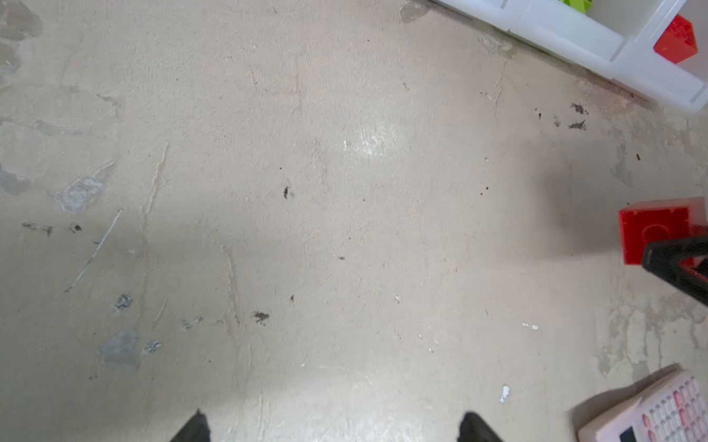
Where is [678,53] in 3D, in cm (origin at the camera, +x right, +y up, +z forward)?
(30.0, 14.5, 34.8)

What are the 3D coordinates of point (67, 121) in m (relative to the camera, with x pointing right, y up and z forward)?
(-0.136, 0.044, 0.160)

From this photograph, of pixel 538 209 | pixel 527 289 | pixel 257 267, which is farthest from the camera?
pixel 538 209

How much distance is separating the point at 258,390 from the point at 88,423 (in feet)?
0.233

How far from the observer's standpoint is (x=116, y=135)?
16.8cm

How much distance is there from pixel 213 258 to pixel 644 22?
367 mm

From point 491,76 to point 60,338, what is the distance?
0.322 meters

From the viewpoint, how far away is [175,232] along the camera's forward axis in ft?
0.559

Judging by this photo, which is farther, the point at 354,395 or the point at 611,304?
the point at 611,304

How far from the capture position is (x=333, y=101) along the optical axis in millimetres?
227

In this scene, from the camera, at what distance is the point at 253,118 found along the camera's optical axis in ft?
0.658

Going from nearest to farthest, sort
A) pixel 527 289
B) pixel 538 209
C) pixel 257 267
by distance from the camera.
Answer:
pixel 257 267 → pixel 527 289 → pixel 538 209

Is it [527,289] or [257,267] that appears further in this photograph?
[527,289]

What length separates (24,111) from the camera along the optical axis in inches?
6.06

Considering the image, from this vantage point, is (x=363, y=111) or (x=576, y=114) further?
(x=576, y=114)

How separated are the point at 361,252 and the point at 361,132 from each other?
73 mm

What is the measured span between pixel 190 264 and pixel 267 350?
0.056m

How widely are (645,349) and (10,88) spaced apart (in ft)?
1.497

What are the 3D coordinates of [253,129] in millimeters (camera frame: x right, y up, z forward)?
(-58, 49, 199)

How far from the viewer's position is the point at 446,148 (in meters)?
0.259

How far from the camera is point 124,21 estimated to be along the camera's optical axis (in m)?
0.181

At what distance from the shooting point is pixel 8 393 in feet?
0.435

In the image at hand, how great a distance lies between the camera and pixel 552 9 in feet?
0.900
